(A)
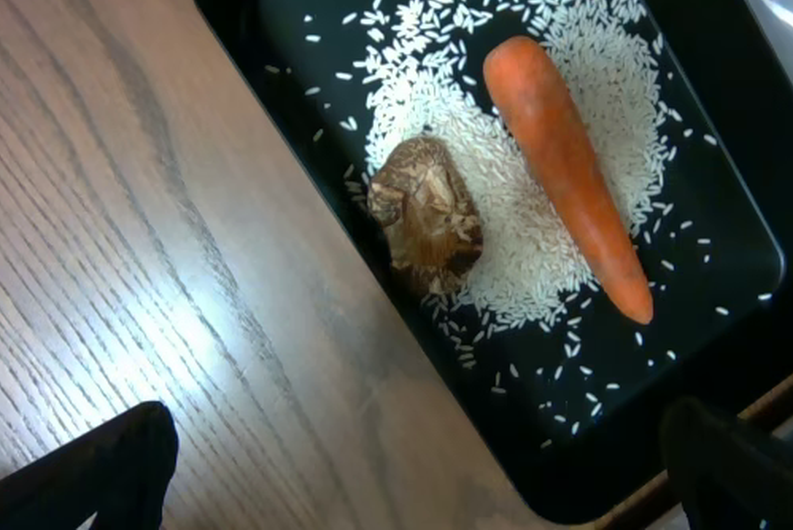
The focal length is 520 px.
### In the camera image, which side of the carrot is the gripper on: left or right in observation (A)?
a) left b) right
a

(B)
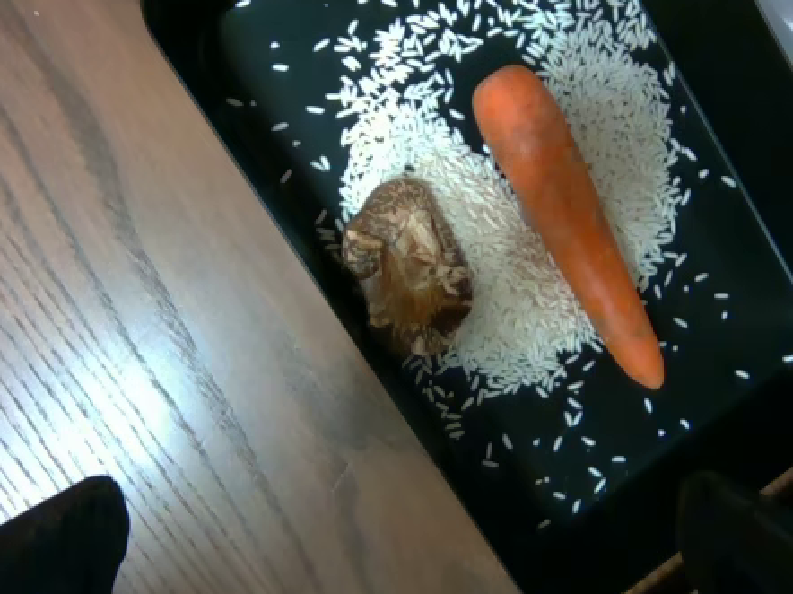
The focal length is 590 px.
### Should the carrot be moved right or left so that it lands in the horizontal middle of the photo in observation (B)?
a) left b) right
a

